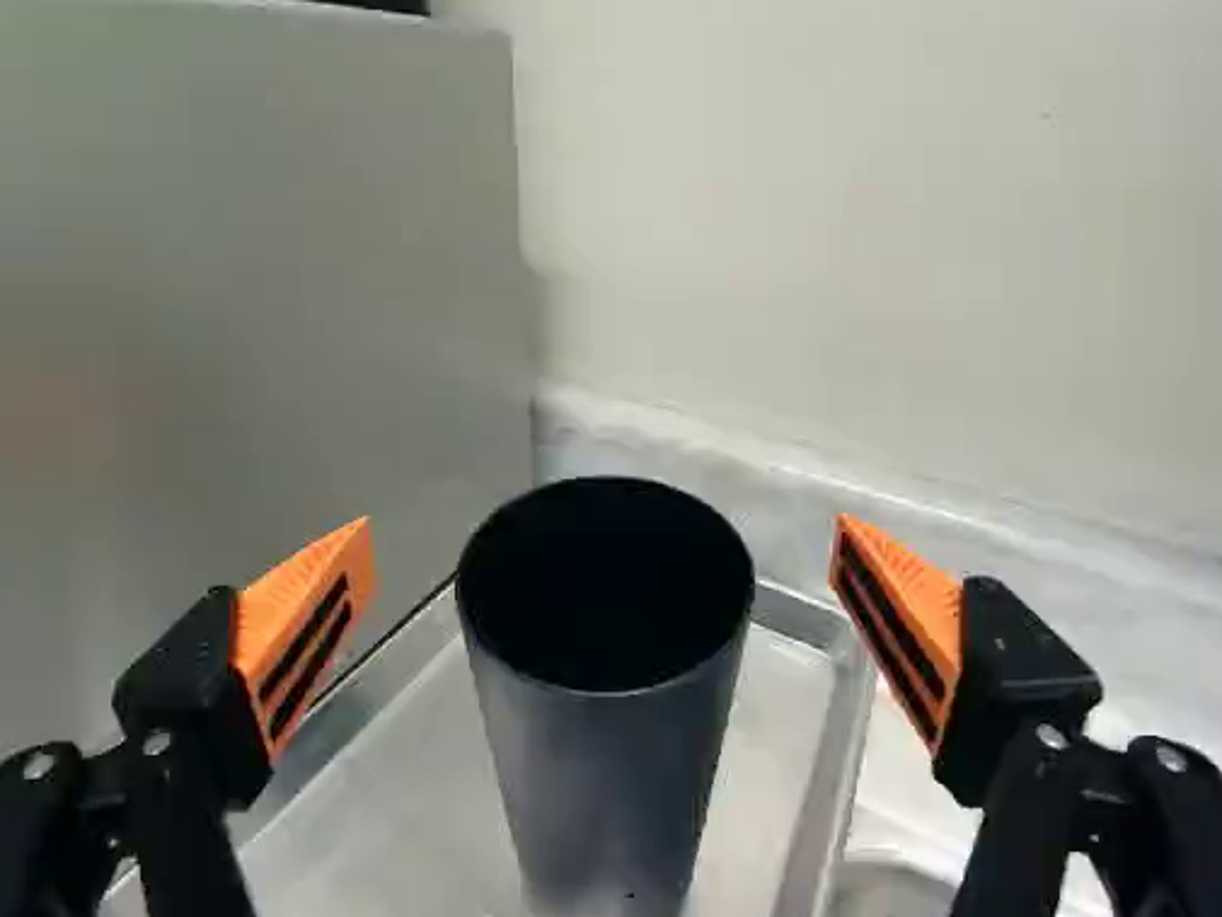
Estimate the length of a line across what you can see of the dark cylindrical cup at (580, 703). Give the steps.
Actual size ~ 16.4 cm
Edge pixels: (535, 915), (628, 480)
Apparent size = sqrt((628 - 535)**2 + (915 - 480)**2) = 445 px
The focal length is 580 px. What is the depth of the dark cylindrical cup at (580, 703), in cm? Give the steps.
Depth = focal length * actual size / apparent size = 580 * 16.4 / 445 = 21.4 cm
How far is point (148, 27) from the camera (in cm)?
16.2
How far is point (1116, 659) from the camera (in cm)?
29.9
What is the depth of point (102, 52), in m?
0.154
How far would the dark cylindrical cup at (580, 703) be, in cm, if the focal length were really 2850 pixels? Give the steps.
Depth = focal length * actual size / apparent size = 2850 * 16.4 / 445 = 105.0 cm
